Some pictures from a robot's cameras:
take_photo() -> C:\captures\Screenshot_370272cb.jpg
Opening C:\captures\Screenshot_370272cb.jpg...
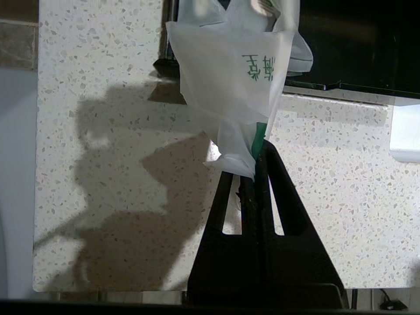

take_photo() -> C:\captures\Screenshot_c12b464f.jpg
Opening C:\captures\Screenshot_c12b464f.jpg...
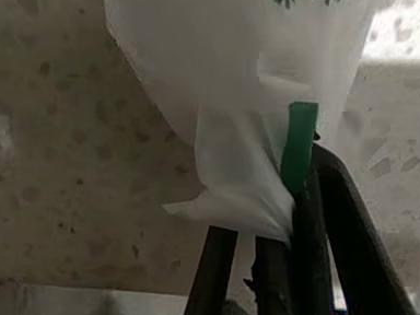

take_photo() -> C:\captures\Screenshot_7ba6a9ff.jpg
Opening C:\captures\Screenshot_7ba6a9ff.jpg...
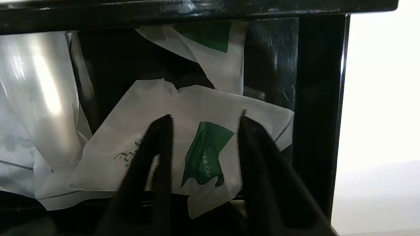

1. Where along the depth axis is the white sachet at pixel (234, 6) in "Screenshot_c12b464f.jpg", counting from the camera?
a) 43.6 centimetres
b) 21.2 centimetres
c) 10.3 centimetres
c)
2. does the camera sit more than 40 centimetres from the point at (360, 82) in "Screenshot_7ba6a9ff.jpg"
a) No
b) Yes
a)
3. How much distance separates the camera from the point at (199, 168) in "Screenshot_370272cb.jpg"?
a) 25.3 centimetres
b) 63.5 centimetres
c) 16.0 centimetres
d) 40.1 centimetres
a)
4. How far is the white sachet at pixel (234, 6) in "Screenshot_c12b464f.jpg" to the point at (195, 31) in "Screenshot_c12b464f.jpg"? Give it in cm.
0.7 centimetres.
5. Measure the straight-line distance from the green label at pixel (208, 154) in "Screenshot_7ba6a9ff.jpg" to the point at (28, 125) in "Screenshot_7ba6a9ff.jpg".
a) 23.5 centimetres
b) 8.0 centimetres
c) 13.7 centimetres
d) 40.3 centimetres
b)
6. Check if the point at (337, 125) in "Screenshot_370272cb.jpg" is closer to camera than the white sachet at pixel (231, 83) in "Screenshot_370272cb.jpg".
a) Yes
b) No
b)
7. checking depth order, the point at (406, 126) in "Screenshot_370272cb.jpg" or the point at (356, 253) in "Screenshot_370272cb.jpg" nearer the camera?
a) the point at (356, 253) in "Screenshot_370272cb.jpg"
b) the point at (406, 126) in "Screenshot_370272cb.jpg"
a)
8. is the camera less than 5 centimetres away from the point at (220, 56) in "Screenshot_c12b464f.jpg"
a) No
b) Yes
a)
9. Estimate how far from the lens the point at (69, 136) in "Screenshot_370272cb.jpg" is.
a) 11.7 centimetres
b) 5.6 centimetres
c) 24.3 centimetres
c)
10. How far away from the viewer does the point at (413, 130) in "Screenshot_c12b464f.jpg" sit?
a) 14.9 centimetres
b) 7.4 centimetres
a)
